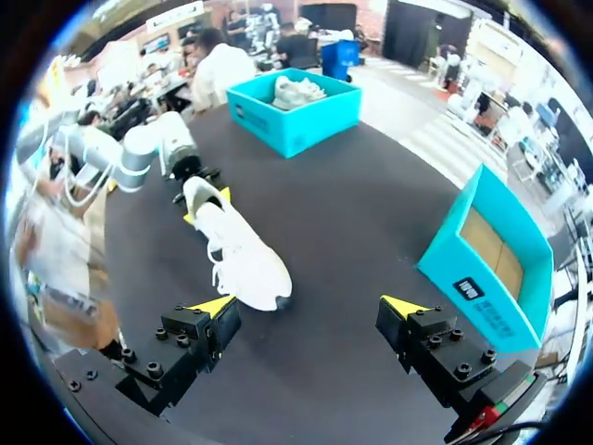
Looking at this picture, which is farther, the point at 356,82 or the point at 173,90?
the point at 356,82

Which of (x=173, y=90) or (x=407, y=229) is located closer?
(x=407, y=229)

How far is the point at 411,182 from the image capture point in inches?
18.26

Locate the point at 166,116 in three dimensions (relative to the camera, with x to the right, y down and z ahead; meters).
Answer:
(-0.416, -0.324, 0.381)

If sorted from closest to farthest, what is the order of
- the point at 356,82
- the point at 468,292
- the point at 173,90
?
the point at 468,292 → the point at 173,90 → the point at 356,82

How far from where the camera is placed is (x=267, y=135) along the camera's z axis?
501 millimetres

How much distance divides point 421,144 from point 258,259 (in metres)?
2.274

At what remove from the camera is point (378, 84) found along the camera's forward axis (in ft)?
8.998

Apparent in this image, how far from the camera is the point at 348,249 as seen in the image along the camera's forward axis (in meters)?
0.374

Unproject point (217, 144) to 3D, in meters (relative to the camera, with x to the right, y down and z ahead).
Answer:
(-0.309, -0.280, 0.558)

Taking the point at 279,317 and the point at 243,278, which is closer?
the point at 243,278

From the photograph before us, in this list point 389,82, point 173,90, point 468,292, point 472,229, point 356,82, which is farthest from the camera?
point 389,82

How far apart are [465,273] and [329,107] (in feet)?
1.631

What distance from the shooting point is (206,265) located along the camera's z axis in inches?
14.06

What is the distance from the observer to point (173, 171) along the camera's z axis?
328 mm

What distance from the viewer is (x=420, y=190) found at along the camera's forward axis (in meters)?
0.450

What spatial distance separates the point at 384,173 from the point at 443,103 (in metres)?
4.167

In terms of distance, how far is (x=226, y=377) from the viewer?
24.9 cm

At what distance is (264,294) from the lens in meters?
0.276

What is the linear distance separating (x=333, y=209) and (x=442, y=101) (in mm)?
4459

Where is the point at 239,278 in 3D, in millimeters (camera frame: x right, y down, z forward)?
(-107, 77, 278)

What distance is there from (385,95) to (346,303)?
3344 millimetres

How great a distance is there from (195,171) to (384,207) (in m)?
0.442
